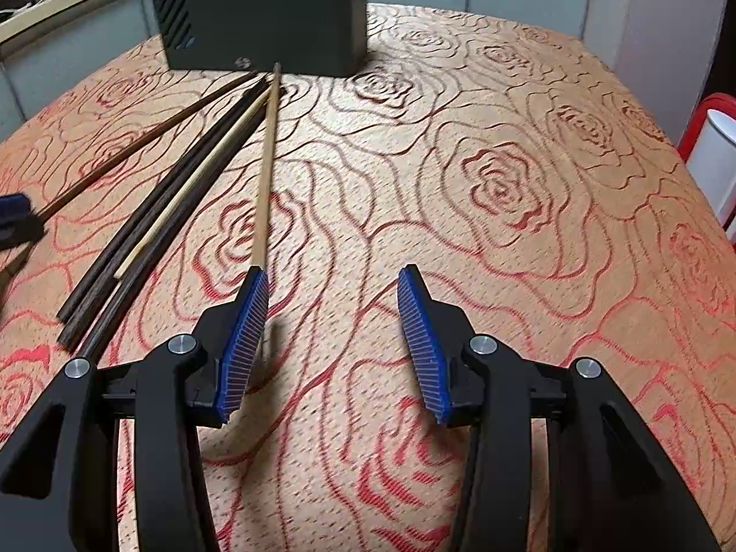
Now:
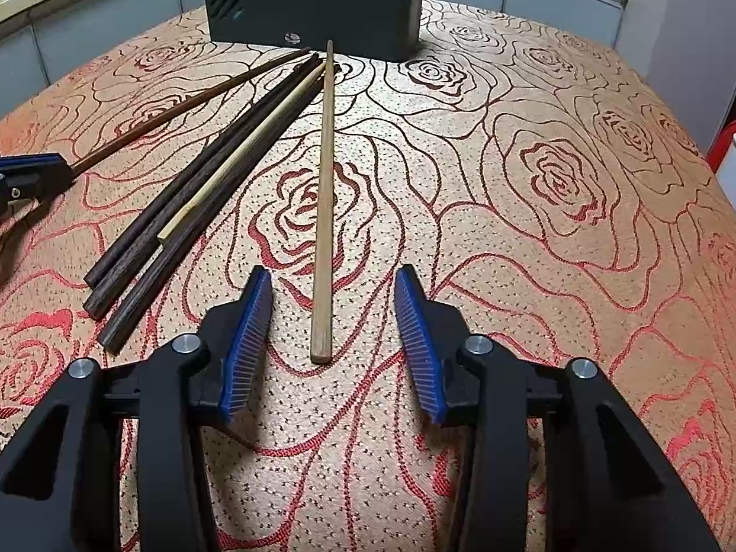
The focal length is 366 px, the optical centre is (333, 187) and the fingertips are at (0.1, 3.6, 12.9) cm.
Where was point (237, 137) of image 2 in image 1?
[186, 171]
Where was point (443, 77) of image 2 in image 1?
[389, 89]
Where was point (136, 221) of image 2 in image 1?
[98, 259]
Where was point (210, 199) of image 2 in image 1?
[160, 235]
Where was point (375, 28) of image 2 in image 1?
[320, 46]
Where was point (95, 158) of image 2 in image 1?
[61, 202]
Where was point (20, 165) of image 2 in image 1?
out of view
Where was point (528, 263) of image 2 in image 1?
[460, 279]
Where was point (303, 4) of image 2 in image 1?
[250, 28]
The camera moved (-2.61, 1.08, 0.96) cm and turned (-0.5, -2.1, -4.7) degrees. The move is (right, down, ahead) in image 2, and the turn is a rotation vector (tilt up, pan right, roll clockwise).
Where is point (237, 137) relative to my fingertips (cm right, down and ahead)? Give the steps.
In image 1: (186, 171)
Lens distortion: too large to triangulate
Depth by eye ≈ 19.7 cm
Right of the camera ≈ -5.3 cm
Down from the camera ≈ -2.8 cm
Offset = (right, down, depth) - fingertips = (-5.3, -2.8, 19.7) - (0.1, 3.6, 12.9) = (-5.4, -6.4, 6.8) cm
If I closed now, would that point be between the fingertips? no
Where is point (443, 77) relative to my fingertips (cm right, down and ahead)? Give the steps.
In image 1: (389, 89)
Lens distortion: too large to triangulate
Depth by eye ≈ 27.6 cm
Right of the camera ≈ 8.9 cm
Down from the camera ≈ -8.9 cm
Offset = (right, down, depth) - fingertips = (8.9, -8.9, 27.6) - (0.1, 3.6, 12.9) = (8.8, -12.5, 14.7) cm
If I closed now, would that point be between the fingertips? no
